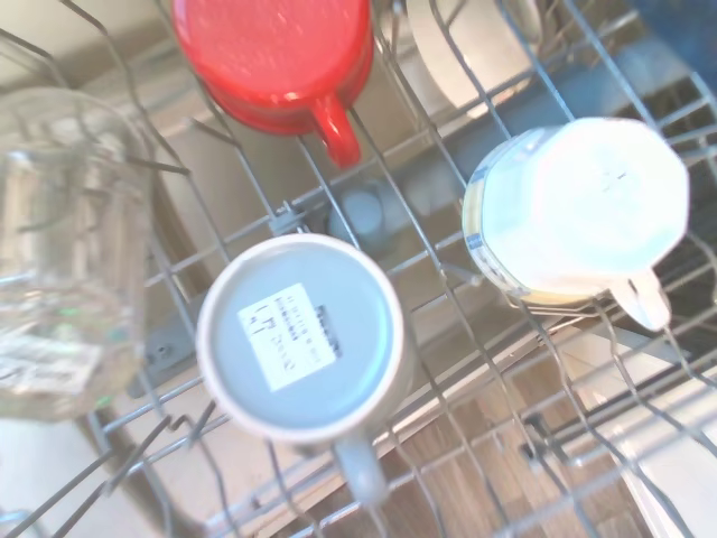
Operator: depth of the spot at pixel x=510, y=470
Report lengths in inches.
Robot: 42.1 inches.
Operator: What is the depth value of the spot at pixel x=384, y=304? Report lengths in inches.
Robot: 9.8 inches.
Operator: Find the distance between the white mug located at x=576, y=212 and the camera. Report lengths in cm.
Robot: 25.8 centimetres.
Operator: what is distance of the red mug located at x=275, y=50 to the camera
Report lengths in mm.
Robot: 279 millimetres.
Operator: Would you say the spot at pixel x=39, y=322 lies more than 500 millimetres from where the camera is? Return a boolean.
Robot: False
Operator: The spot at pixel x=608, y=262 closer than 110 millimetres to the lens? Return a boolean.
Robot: False
